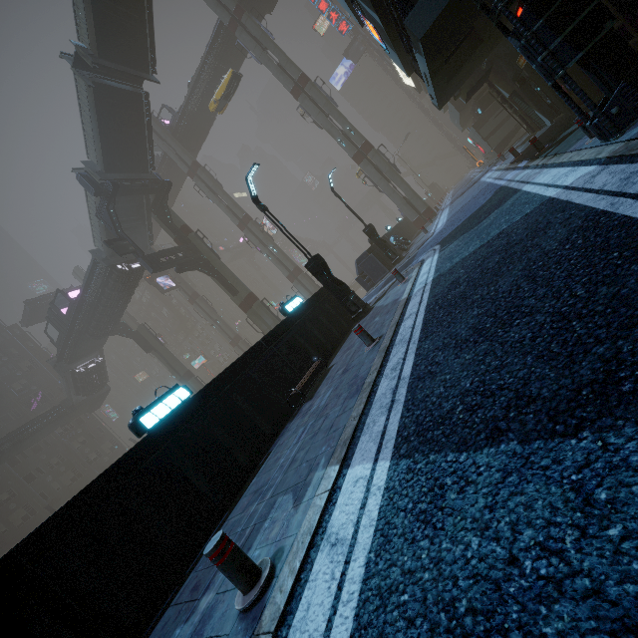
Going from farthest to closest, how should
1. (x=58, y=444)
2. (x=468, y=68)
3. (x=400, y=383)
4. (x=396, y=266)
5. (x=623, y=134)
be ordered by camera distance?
(x=58, y=444)
(x=396, y=266)
(x=468, y=68)
(x=623, y=134)
(x=400, y=383)

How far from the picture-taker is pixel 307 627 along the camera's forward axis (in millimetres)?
2156

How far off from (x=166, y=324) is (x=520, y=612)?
87166mm

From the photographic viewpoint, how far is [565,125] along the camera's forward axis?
11375 mm

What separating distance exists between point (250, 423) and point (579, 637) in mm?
6564

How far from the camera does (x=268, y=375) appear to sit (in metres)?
8.30

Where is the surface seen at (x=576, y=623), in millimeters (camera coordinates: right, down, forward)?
(955, 1128, 1182)

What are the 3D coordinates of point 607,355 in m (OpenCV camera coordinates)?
(1.85, 0.23, 2.04)

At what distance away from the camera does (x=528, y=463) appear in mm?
1861

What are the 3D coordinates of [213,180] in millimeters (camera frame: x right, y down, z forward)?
(-13002, -17069, 39438)

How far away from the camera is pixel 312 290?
40.1 m

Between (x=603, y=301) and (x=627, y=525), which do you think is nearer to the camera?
(x=627, y=525)

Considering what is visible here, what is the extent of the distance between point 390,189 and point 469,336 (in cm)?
3196

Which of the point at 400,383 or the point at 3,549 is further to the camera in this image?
the point at 3,549

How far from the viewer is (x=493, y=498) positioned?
1.85 m

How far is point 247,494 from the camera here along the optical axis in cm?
559

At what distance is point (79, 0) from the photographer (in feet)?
65.6

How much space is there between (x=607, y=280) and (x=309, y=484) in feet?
12.1

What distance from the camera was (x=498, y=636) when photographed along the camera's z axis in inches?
52.2

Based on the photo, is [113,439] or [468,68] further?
[113,439]

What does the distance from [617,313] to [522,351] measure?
691 millimetres

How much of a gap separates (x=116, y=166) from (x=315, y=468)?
29771mm

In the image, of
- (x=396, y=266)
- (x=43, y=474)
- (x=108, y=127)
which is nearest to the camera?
(x=396, y=266)
